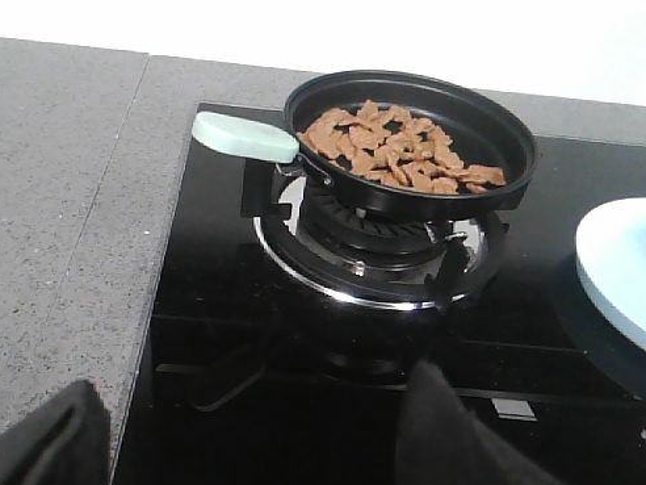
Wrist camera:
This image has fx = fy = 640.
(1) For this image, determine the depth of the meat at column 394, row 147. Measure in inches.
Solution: 16.9 in
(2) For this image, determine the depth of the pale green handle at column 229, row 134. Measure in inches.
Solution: 12.7 in
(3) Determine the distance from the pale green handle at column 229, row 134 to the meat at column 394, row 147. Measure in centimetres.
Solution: 14.9 cm
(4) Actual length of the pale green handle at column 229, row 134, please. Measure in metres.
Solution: 0.061 m
